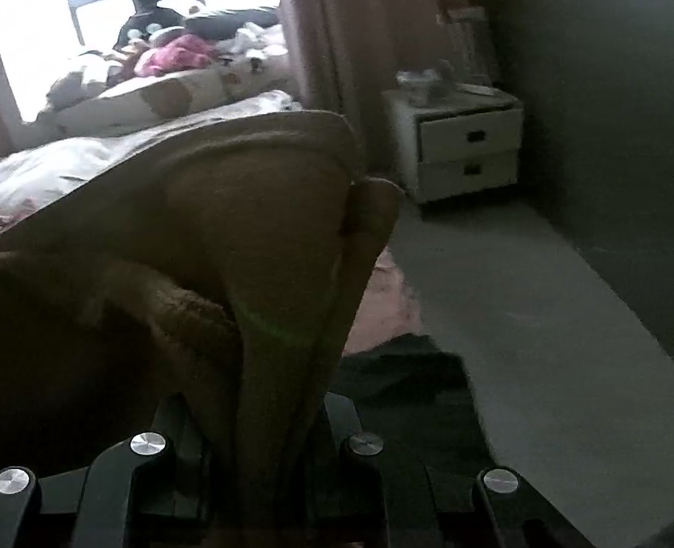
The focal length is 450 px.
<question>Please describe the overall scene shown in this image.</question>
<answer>The photo shows a dimly lit bedroom, with bright light entering at the upper left. A black gripper at the bottom edge appears to hold a large piece of brown fabric that fills much of the foreground. Behind it are a bed with pale bedding, an assortment of soft items near the window, and a small white cabinet standing by a dark wall.</answer>
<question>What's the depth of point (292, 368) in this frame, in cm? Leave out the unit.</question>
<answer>9.6</answer>
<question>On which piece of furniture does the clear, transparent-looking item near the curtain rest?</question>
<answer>On the white nightstand</answer>
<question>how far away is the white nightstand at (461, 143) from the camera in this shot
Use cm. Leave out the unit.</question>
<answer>148.2</answer>
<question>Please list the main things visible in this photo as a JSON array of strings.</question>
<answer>["brown fabric", "black gripper", "bed", "white nightstand", "curtain", "window", "pile of soft items", "floor", "dark wall"]</answer>
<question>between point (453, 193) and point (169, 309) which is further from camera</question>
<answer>point (453, 193)</answer>
